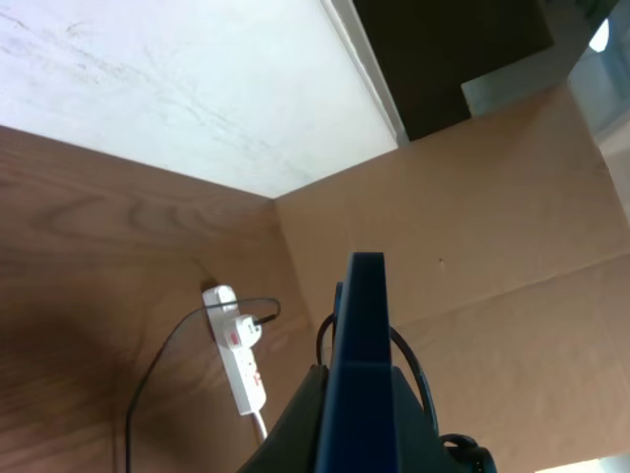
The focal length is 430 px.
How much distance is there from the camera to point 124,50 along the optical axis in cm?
42.1

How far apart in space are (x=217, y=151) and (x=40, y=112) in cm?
27.7

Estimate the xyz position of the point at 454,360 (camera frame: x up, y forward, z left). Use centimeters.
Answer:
(-28.5, 94.9, -32.1)

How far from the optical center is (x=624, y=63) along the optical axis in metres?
2.686

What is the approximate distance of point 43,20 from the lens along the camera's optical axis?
364mm

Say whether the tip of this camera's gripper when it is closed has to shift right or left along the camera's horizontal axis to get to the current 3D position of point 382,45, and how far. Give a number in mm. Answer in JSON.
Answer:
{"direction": "right", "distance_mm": 117}

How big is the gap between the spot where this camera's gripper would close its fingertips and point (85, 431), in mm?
453

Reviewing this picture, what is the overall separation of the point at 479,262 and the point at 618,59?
2820 millimetres

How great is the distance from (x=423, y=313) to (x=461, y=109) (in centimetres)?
48.8

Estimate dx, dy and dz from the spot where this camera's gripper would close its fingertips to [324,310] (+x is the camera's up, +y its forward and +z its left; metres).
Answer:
(-0.151, 0.975, -0.018)

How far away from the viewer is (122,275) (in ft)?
1.874

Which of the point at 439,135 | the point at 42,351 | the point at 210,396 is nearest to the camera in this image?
the point at 42,351

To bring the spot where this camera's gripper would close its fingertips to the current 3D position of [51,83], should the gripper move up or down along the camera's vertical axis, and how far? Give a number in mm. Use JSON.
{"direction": "up", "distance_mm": 183}

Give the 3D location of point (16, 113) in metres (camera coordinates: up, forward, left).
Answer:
(0.128, 0.475, 0.308)

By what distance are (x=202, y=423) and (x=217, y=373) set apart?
83 mm

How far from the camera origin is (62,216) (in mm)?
518

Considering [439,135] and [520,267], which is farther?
[439,135]

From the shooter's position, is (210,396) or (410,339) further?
(410,339)

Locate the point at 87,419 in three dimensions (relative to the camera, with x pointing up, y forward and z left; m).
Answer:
(-0.185, 0.453, 0.228)

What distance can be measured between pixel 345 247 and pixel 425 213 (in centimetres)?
21.3

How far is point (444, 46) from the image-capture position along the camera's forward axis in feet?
2.876

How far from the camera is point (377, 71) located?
2.208 ft

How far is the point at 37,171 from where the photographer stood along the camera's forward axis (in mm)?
509

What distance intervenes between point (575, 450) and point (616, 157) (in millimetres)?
2777

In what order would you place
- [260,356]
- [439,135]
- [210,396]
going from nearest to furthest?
[210,396]
[260,356]
[439,135]

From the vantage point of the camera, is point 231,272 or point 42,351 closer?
point 42,351

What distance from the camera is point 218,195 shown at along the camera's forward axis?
34.98 inches
